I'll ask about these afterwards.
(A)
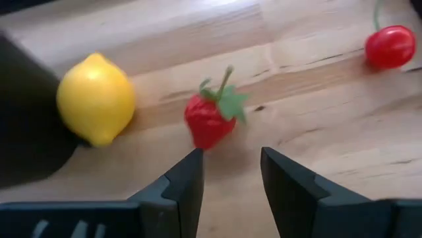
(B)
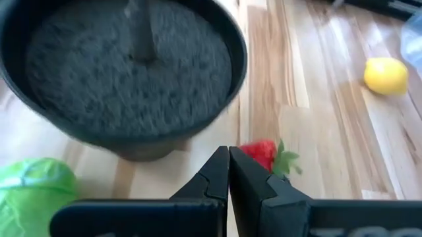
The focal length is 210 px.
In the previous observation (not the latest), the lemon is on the left.
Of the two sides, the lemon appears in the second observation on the right.
